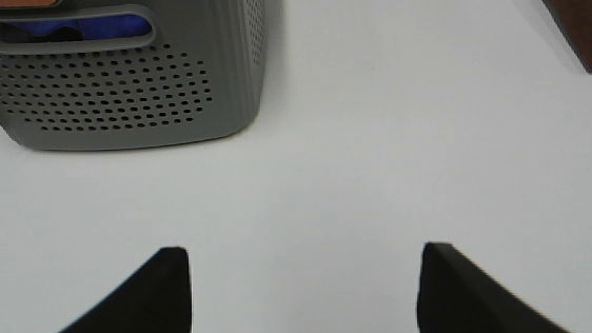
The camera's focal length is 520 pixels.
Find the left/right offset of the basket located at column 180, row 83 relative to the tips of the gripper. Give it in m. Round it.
0.09 m to the left
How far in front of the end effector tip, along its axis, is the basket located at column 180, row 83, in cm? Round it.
31 cm
